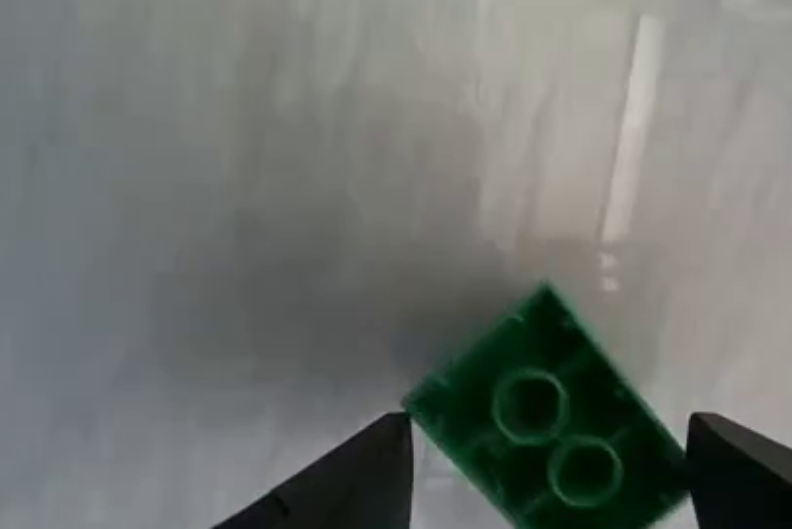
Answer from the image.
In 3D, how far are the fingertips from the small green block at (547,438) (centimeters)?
0.5 cm
